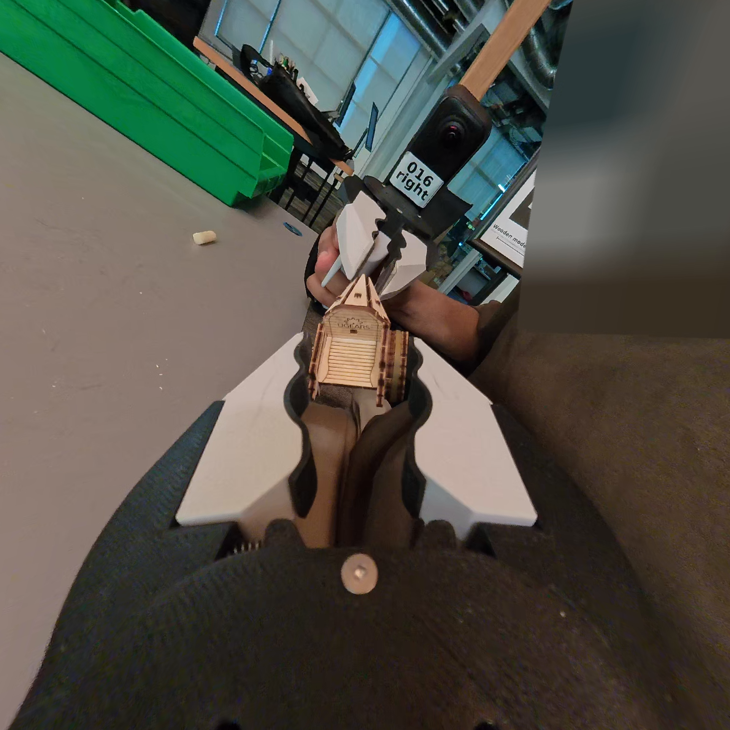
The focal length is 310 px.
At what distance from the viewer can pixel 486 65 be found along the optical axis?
2.119 m

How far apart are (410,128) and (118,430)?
5.897m

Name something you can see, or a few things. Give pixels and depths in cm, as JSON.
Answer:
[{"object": "small pale wooden sub-assembly", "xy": [351, 351], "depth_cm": 13.5}, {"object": "green bin", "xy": [158, 107], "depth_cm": 33.9}]

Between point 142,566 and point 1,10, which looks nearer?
point 142,566

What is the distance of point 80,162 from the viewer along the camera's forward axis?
10.50 inches

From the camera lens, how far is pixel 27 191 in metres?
0.206

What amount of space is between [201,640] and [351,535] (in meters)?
0.153

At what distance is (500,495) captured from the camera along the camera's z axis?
67mm

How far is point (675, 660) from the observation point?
0.116 metres

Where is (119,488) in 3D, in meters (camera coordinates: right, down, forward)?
(-0.100, 0.050, 0.125)

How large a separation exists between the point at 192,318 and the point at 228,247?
14.4 cm

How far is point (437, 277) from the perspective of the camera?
169.73 inches

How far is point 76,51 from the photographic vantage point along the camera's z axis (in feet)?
1.027

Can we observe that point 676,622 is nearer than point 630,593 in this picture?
No

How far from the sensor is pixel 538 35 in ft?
9.275

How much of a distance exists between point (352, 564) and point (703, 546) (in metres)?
0.158

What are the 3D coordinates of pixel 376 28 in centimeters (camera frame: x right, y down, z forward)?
(19.2, -537.8, 489.8)

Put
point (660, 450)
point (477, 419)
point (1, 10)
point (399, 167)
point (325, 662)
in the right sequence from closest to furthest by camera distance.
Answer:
1. point (325, 662)
2. point (477, 419)
3. point (660, 450)
4. point (399, 167)
5. point (1, 10)
